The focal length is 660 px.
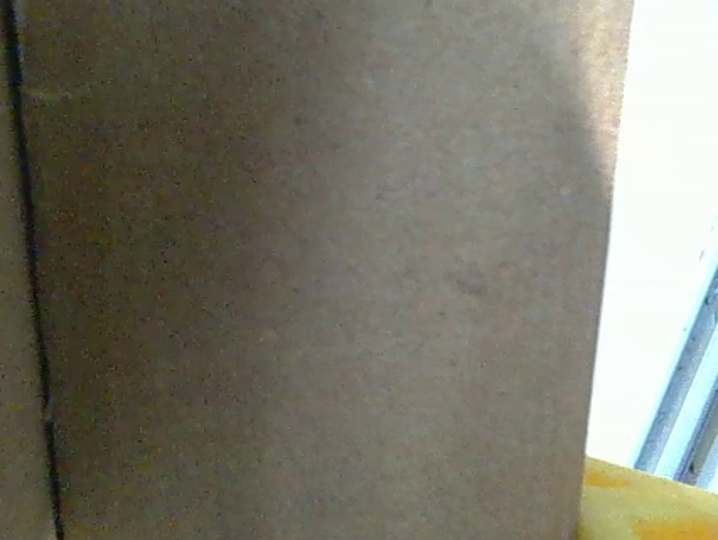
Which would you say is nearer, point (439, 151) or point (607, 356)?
point (439, 151)

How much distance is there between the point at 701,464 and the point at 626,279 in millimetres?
77

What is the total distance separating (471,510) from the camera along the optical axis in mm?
61

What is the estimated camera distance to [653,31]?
0.212 m

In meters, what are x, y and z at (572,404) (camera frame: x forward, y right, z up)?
(0.062, 0.019, -0.012)

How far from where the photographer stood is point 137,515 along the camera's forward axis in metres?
0.061

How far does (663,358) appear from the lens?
0.788 ft

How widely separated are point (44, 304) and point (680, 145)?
21.6 cm

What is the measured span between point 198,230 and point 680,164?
0.210m

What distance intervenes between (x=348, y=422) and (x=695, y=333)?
8.48 inches

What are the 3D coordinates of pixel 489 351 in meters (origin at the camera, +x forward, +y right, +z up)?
(0.059, 0.011, -0.007)

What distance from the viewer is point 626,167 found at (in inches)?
8.75

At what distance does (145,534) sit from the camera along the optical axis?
0.061 m

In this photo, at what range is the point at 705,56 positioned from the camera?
214 millimetres

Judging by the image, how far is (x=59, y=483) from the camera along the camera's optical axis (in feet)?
0.208

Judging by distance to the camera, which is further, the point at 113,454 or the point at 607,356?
the point at 607,356
